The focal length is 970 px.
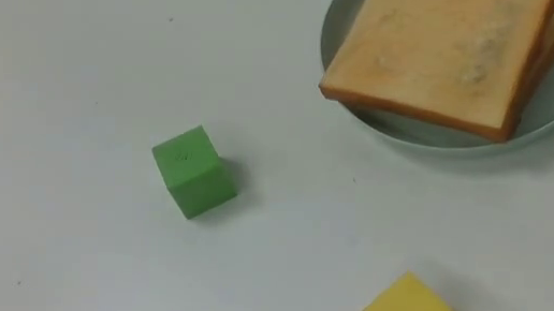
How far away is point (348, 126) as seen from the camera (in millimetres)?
610

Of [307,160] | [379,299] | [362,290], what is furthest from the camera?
[307,160]

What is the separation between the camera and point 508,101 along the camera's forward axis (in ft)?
1.771

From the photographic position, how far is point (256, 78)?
25.71 inches

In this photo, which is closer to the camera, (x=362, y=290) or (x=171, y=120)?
(x=362, y=290)

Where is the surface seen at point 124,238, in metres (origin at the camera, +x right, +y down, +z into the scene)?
(-0.094, 0.052, 0.607)

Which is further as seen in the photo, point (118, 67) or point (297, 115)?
point (118, 67)

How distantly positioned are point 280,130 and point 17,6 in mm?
257

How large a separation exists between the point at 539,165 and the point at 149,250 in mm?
239

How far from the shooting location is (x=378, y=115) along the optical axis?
0.602 meters

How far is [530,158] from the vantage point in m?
0.562

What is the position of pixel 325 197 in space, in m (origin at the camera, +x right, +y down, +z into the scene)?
(0.029, 0.026, 0.584)

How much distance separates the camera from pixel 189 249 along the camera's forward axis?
59.0cm

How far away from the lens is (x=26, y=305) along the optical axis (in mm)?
599

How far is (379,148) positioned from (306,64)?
0.089 m

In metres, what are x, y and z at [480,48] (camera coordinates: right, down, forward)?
(0.118, -0.062, 0.561)

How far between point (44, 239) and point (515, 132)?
300 mm

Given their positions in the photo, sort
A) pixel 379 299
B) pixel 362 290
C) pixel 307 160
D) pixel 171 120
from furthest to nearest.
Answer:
pixel 171 120 > pixel 307 160 > pixel 362 290 > pixel 379 299

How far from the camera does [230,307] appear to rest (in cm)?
56.0

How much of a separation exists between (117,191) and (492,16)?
0.258 m

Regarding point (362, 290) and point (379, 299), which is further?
point (362, 290)

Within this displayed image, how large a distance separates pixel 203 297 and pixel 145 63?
196mm

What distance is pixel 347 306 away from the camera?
539mm
